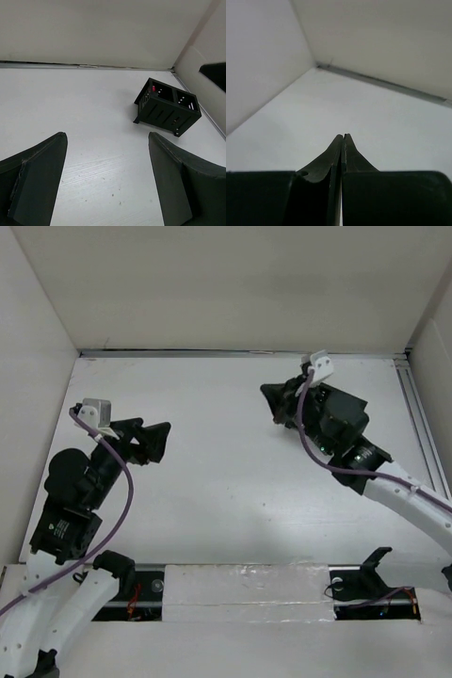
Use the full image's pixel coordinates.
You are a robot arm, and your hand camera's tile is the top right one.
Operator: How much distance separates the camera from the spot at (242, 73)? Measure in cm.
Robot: 69.4 centimetres.
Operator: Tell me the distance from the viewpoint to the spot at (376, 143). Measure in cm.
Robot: 54.0 centimetres.
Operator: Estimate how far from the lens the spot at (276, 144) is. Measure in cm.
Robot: 62.9 centimetres.
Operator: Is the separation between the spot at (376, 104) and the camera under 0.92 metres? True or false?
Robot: True.
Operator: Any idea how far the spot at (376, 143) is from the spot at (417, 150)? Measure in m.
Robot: 0.115 metres.
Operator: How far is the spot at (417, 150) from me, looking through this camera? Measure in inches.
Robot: 19.4 inches.
